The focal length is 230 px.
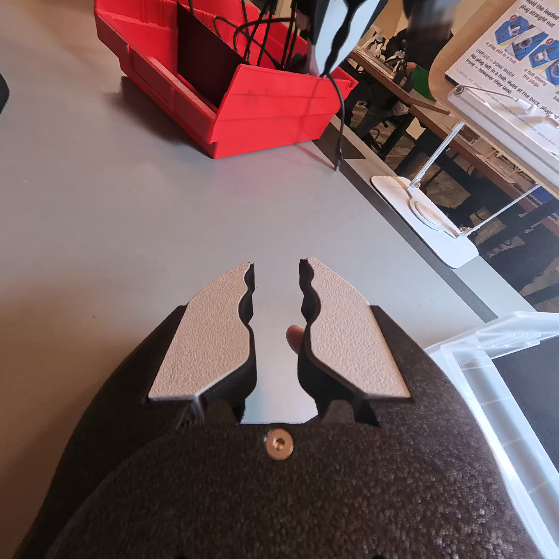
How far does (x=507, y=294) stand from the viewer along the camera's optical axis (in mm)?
417

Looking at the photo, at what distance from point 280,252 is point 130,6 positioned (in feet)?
1.14

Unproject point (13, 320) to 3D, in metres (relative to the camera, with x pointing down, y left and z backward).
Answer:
(0.023, 0.151, -0.133)

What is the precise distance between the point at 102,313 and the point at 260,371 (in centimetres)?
11.3

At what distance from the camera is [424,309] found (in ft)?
0.97

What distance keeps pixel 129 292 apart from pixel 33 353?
0.187ft

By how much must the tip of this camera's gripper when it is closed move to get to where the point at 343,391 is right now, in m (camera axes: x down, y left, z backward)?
(0.039, -0.018, 0.080)

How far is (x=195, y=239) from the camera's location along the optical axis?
21.4 cm

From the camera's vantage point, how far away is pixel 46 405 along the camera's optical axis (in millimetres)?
120

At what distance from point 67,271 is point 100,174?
10.6 centimetres

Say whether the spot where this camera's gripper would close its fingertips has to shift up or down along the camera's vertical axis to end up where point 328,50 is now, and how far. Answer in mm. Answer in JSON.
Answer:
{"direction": "up", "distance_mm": 254}

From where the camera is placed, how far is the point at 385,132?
3.13m

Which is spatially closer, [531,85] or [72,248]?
[72,248]

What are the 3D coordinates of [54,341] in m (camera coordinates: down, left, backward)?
(0.036, 0.130, -0.135)

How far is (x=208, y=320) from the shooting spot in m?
0.09

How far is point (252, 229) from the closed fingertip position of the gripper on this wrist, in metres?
0.12

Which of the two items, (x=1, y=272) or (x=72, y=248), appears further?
(x=72, y=248)

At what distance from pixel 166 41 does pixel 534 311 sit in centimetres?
73.8

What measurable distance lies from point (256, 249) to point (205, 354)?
171 millimetres

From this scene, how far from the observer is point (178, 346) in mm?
76

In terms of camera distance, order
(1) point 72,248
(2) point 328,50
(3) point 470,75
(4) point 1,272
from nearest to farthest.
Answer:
(4) point 1,272 < (1) point 72,248 < (2) point 328,50 < (3) point 470,75

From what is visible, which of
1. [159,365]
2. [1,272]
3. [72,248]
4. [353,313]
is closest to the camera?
[159,365]

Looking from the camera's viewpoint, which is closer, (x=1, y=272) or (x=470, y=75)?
(x=1, y=272)

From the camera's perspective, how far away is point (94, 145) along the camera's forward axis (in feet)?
0.74

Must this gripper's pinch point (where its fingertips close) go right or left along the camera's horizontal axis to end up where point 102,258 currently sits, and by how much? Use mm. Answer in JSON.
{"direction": "left", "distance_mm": 129}

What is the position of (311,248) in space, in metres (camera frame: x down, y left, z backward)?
(-0.036, -0.037, -0.272)

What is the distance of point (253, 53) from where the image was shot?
1.413ft
